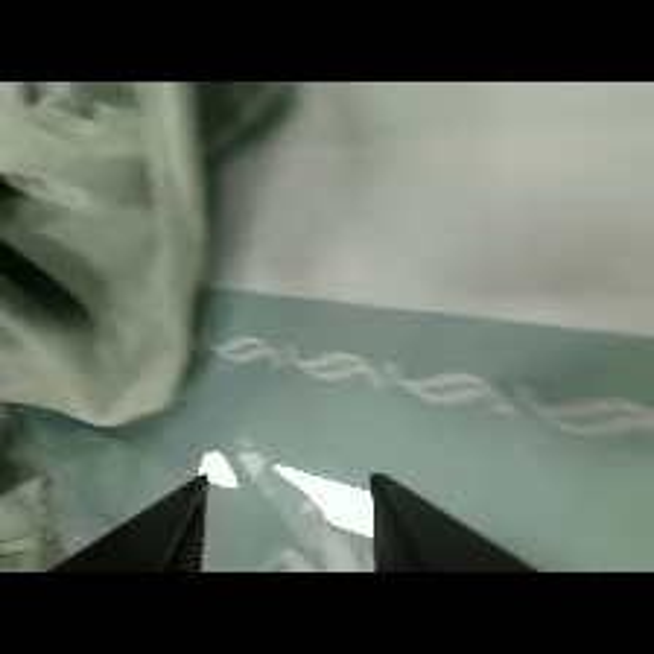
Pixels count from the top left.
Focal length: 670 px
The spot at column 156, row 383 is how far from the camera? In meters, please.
0.263 meters.

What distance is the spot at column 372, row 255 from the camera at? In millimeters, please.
178 millimeters.

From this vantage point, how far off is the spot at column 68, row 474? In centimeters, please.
34.5 centimeters.

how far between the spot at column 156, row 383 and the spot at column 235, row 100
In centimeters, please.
11.5 centimeters.

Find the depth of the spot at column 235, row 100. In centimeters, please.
19.3 centimeters.

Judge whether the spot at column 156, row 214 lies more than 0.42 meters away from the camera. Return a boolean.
False

